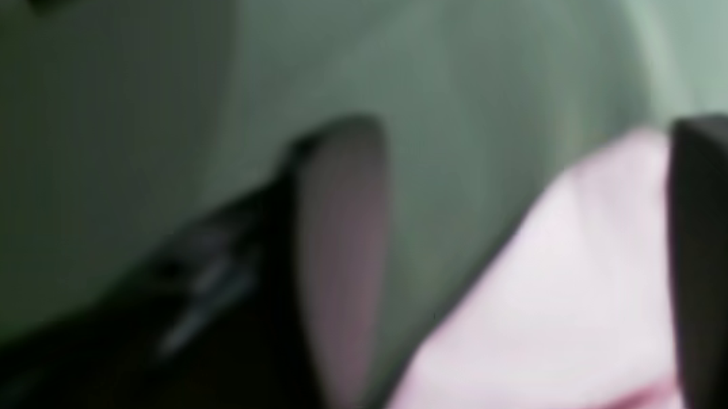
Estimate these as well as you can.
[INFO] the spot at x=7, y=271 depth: 29.3 cm
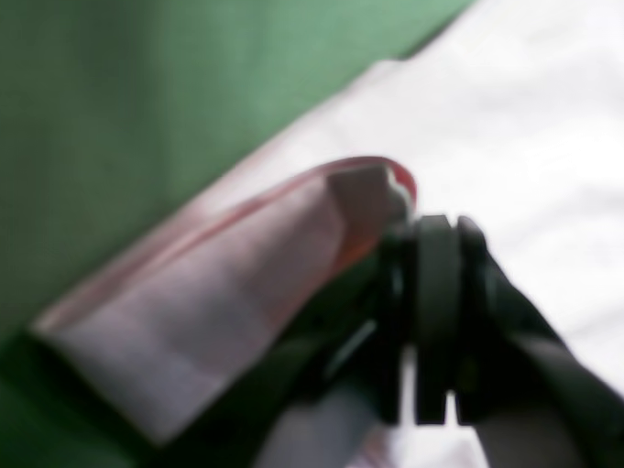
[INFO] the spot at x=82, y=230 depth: 16.3 cm
